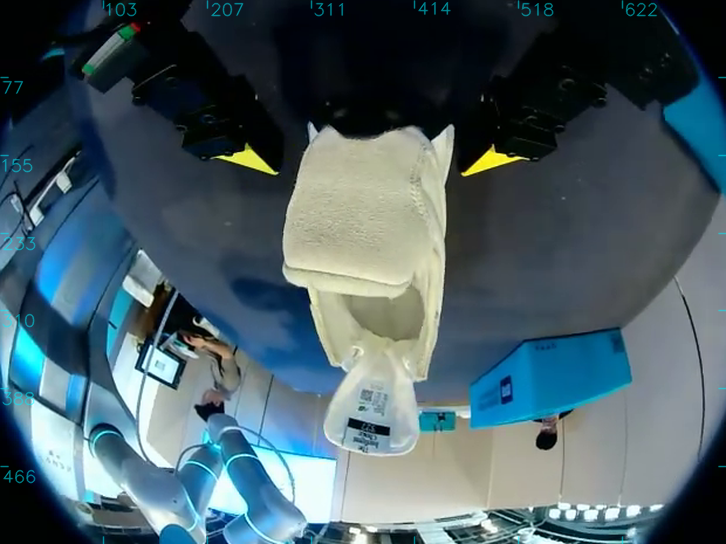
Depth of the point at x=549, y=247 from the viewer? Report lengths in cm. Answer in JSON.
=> {"result_cm": 19.4}
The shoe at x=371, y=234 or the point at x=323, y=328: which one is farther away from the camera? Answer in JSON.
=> {"result": "point at x=323, y=328"}
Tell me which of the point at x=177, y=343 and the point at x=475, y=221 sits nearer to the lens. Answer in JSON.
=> {"result": "point at x=475, y=221"}
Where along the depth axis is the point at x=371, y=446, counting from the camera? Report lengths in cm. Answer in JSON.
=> {"result_cm": 15.9}
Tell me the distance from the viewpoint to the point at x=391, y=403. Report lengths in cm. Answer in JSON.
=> {"result_cm": 18.4}
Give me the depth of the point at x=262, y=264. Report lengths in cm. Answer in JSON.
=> {"result_cm": 27.2}
